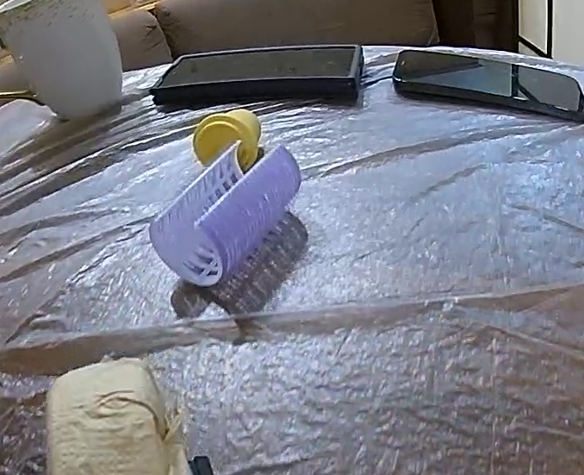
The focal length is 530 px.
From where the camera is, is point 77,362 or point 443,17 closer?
point 77,362

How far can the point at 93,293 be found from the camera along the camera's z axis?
24.3cm

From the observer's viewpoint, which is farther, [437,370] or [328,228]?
[328,228]

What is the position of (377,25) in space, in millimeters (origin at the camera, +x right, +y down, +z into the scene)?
(312, -687, 1622)

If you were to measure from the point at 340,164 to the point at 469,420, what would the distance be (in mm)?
171

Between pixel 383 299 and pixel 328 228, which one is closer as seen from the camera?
pixel 383 299

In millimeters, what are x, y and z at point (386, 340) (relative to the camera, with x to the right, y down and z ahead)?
(38, 38, 204)

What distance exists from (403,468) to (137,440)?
0.105 m

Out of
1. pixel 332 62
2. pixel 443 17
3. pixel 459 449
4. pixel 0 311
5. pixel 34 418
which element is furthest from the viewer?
pixel 443 17

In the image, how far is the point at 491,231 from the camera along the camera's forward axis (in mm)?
249

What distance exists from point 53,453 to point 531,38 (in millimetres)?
1950

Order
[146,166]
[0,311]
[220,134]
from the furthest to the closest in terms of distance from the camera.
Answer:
[146,166] → [220,134] → [0,311]

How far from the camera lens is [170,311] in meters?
0.227

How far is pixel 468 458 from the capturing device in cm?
16.1

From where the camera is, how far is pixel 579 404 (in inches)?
6.76

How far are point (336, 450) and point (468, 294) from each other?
0.092m

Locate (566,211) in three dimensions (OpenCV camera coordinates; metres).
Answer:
(0.148, -0.021, 0.257)

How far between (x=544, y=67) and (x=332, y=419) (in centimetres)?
37.0

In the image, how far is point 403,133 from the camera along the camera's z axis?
0.327m

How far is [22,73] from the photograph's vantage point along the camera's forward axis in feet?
1.263

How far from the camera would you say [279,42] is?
1.500 metres

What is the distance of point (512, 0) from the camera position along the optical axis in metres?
1.671

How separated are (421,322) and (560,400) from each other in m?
0.065
